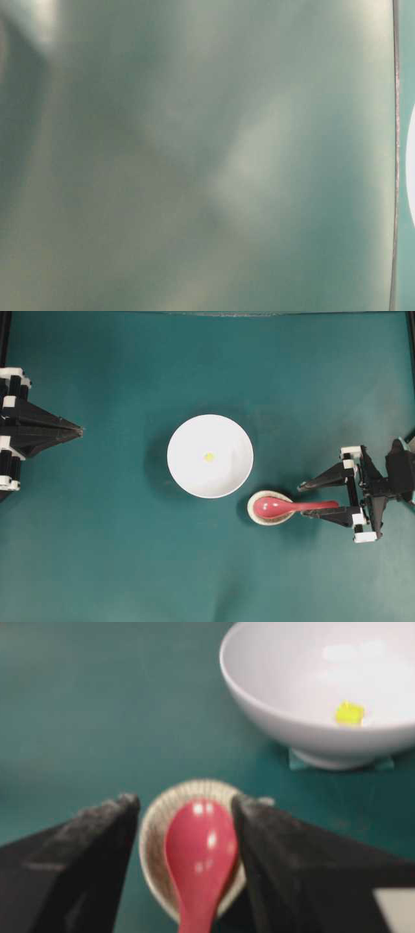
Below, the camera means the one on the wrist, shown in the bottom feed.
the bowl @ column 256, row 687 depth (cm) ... 32.6
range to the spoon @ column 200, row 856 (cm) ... 23.9
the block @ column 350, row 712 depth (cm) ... 31.9
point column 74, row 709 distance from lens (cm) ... 38.8
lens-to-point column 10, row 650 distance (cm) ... 47.2
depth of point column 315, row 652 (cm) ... 35.9
